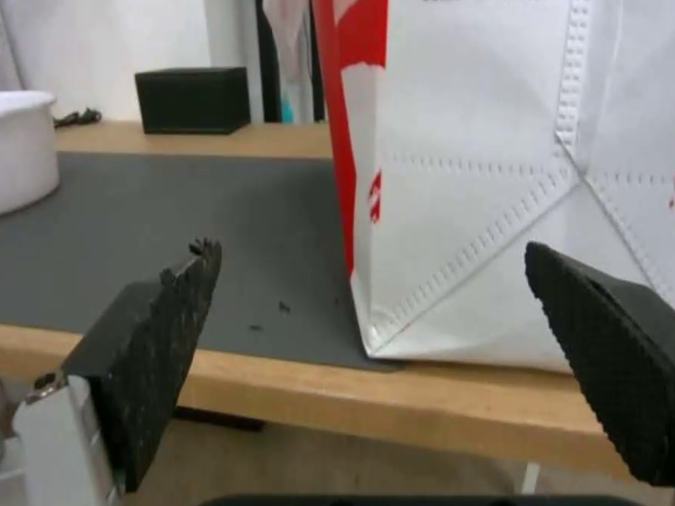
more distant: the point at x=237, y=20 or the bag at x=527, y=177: The point at x=237, y=20
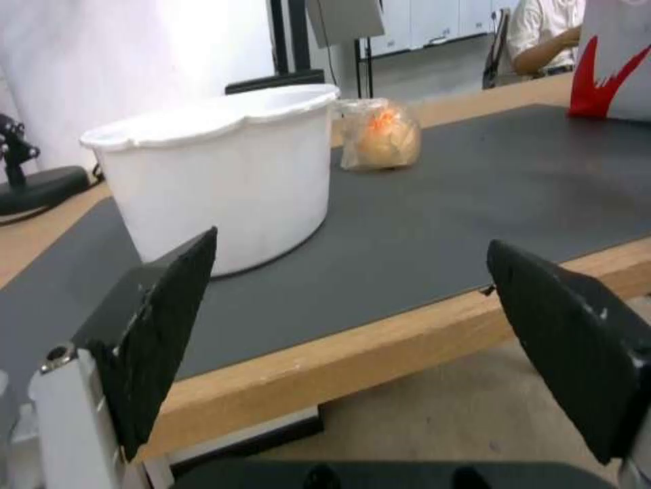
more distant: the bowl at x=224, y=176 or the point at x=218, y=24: The point at x=218, y=24
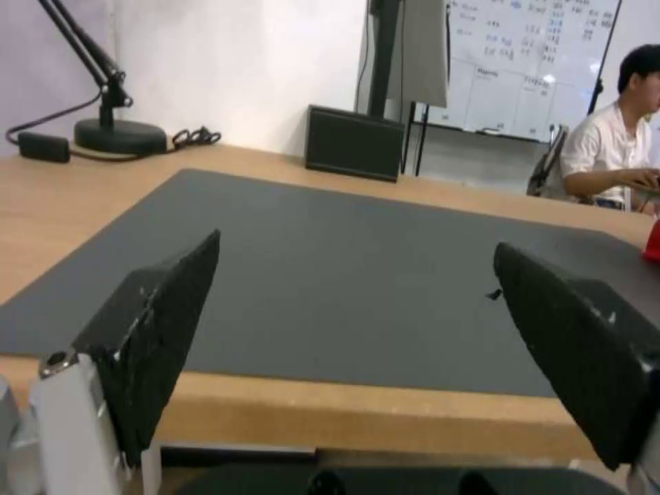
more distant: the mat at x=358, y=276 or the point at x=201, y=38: The point at x=201, y=38
